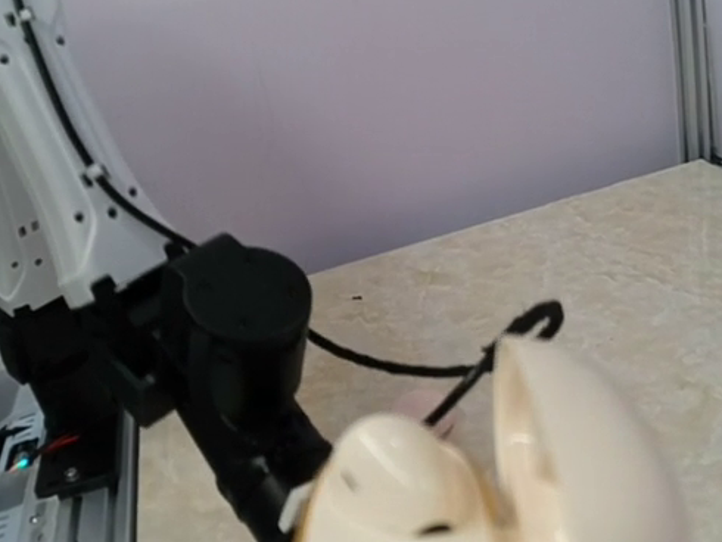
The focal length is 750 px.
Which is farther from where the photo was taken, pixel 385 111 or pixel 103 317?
pixel 385 111

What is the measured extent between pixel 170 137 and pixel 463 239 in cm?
33.8

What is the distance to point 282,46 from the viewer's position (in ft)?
2.549

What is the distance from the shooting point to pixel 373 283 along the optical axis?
0.782 metres

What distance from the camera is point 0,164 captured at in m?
0.474

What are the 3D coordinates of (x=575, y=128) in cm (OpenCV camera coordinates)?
(26.5, -17.6, 90.1)

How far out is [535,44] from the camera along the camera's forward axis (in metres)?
0.847

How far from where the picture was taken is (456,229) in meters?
0.909

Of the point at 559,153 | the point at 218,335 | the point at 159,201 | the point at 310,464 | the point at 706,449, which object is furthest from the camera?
the point at 559,153

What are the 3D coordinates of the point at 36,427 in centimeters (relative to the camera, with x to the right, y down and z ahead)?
(-30.3, 14.6, 66.4)

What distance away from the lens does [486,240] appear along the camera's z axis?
0.814 m

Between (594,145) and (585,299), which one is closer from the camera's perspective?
(585,299)

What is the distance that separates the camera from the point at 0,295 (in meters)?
0.542

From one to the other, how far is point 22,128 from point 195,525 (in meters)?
0.291

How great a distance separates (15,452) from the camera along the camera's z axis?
63.2 centimetres

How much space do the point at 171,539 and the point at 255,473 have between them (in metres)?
0.191

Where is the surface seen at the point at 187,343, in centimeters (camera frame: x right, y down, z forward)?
(-8.1, 3.4, 34.9)

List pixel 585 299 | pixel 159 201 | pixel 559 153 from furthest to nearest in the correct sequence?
pixel 559 153 > pixel 159 201 > pixel 585 299

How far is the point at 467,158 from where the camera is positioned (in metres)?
0.878

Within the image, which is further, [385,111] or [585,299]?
[385,111]

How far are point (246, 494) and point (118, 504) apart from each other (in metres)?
0.241

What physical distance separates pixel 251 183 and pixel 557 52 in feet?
1.288

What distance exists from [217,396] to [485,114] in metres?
0.615
